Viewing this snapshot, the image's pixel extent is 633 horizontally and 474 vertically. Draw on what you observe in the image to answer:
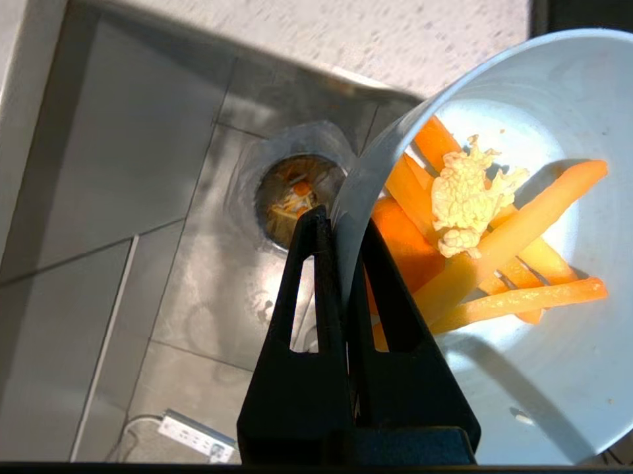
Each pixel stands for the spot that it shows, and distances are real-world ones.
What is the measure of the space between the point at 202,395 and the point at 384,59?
108.7 centimetres

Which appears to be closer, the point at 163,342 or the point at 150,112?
the point at 150,112

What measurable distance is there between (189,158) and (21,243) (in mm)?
502

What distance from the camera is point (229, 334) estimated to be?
1.12m

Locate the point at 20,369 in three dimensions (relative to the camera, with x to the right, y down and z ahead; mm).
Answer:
(-298, 134, 412)

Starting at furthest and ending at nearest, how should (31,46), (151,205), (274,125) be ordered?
(274,125) > (151,205) > (31,46)

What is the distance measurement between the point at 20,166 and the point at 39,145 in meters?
0.05

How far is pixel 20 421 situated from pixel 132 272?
0.28 metres

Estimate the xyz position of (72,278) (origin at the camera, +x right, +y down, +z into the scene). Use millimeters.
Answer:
(-276, 47, 469)

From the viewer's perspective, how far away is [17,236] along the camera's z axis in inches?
13.36

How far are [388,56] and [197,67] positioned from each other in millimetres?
496

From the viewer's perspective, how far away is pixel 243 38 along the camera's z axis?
0.26m

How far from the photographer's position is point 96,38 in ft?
1.19

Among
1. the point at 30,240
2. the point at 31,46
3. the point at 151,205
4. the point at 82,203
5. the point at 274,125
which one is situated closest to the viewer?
the point at 31,46

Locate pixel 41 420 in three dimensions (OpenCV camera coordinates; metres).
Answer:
(-0.341, 0.228, 0.509)

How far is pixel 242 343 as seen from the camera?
3.698ft

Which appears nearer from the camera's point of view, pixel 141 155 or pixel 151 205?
pixel 141 155

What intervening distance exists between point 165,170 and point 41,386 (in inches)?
14.28

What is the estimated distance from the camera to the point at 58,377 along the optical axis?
1.712 feet

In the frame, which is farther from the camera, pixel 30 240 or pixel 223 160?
pixel 223 160

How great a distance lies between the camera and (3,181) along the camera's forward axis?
27.3 cm

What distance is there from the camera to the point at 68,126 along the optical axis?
0.37m

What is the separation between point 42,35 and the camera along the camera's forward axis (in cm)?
26.9
